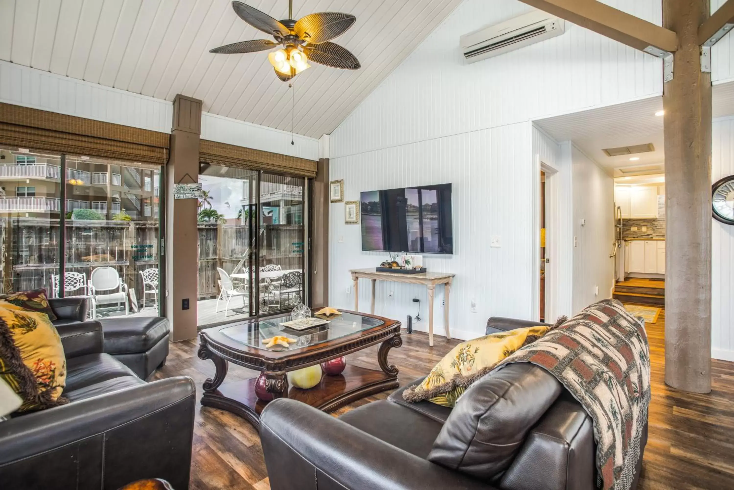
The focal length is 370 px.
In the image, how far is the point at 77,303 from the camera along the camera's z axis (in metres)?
2.77

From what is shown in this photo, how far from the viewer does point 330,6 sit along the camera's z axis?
151 inches

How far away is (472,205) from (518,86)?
1342mm

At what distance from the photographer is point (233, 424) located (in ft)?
7.71

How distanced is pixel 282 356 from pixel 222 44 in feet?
11.0

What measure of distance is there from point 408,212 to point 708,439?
10.9 ft

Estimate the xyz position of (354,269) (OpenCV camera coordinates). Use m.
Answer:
(-0.18, 0.35, 5.14)

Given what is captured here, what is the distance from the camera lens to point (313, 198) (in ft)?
19.2

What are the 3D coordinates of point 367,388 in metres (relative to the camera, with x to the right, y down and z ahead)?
(0.01, 1.05, 2.69)

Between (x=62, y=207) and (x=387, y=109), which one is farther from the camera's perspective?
(x=387, y=109)

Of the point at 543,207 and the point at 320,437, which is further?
the point at 543,207

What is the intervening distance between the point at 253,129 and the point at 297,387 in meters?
3.72

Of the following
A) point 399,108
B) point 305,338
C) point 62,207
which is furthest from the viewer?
point 399,108

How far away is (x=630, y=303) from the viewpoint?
6676mm

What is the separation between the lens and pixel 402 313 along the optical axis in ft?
16.2

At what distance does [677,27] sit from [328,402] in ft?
12.7

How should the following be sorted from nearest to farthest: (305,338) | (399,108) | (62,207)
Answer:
(305,338) → (62,207) → (399,108)

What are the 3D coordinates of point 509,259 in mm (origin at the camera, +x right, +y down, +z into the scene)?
(1549, 158, 3998)

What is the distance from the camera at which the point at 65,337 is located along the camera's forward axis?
2.33 meters

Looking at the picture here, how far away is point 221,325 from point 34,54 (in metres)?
3.28

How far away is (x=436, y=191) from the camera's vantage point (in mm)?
4418

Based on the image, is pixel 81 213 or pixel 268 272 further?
pixel 268 272

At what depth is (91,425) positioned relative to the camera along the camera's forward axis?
4.12 ft
